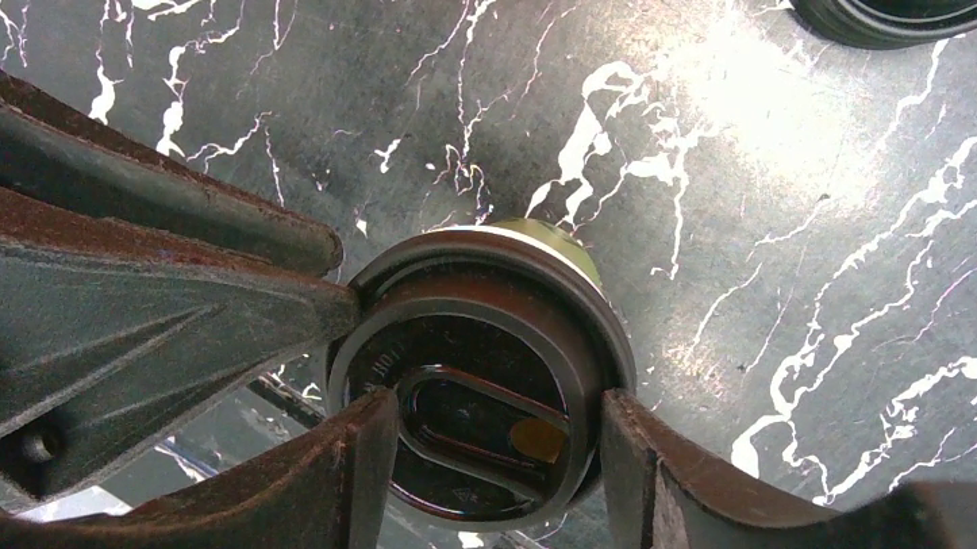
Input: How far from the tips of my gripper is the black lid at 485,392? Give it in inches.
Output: The gap is 0.2 in.
